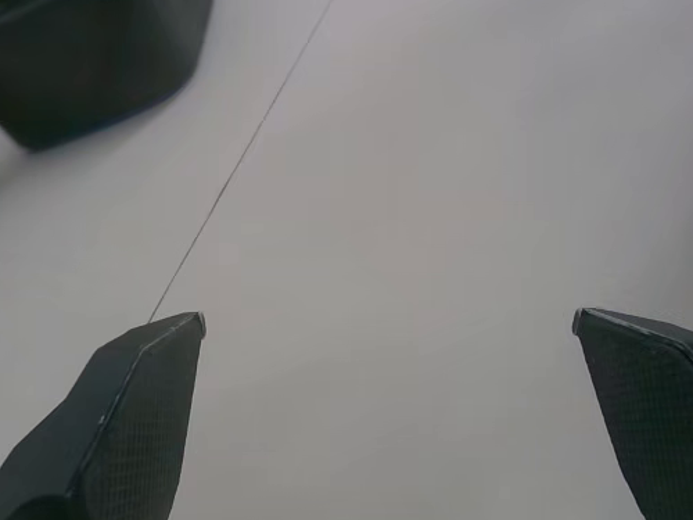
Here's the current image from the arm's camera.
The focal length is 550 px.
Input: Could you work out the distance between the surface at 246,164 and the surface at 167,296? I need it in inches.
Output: Approx. 4.2 inches
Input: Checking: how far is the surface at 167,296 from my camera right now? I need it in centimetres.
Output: Approx. 30.0 centimetres
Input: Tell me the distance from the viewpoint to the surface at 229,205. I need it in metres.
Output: Approx. 0.336 metres
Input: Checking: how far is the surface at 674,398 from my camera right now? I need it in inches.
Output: Approx. 2.9 inches
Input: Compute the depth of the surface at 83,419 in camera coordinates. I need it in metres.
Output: Approx. 0.061 metres
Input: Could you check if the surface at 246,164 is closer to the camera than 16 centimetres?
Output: No
